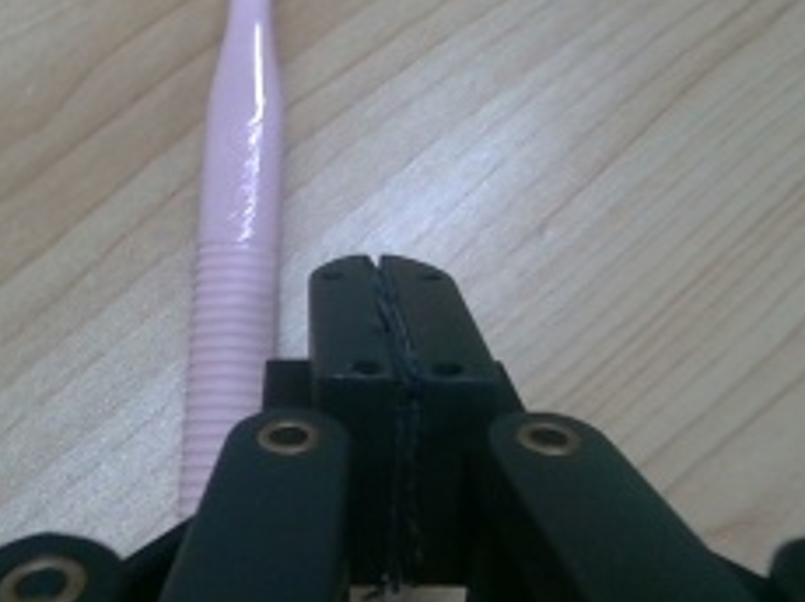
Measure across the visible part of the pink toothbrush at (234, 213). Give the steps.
Physical size ~ 1.3 cm
Edges: (202, 211), (279, 217)
Apparent size = sqrt((279 - 202)**2 + (217 - 211)**2) = 77 px
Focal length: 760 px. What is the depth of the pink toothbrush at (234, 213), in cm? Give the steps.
Depth = focal length * physical size / apparent size = 760 * 1.3 / 77 = 12.8 cm
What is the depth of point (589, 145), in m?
0.138
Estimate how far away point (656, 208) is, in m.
0.135
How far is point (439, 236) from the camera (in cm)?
13.0
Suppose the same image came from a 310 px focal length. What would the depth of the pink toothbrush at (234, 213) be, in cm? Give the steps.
Depth = focal length * physical size / apparent size = 310 * 1.3 / 77 = 5.2 cm
